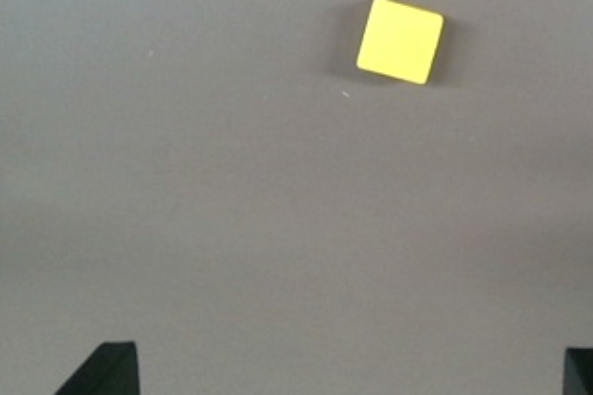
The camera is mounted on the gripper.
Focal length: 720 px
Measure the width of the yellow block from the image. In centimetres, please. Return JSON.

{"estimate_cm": 5.0}

